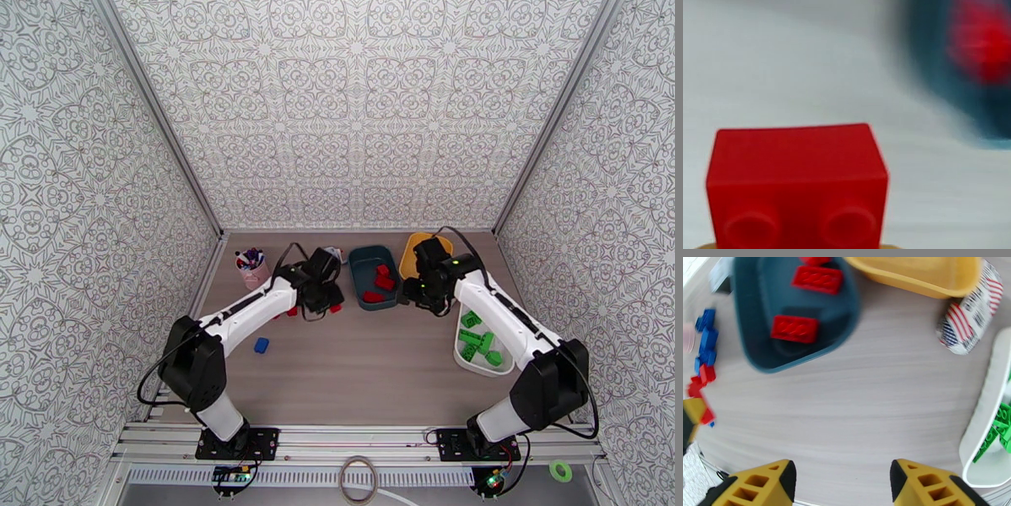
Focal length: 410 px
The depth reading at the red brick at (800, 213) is 6.9 centimetres.
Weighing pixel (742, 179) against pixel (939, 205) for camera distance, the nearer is pixel (742, 179).
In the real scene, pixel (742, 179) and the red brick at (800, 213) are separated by 1.2 centimetres, point to point.
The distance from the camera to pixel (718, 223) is 6.9 centimetres.
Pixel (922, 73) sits 19.0 centimetres from the camera.
